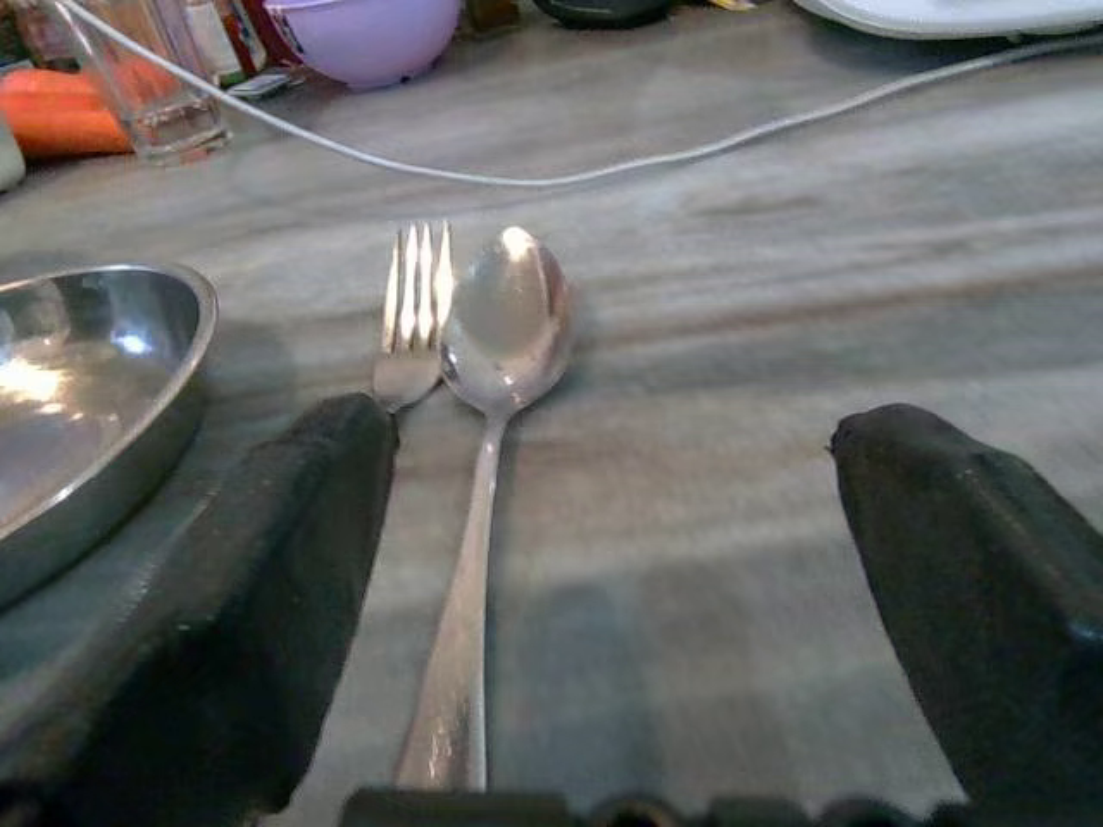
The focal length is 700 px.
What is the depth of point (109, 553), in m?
0.176
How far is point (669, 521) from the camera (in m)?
0.155
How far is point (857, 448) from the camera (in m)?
0.097
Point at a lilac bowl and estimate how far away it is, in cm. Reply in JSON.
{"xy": [369, 43], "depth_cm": 46.7}
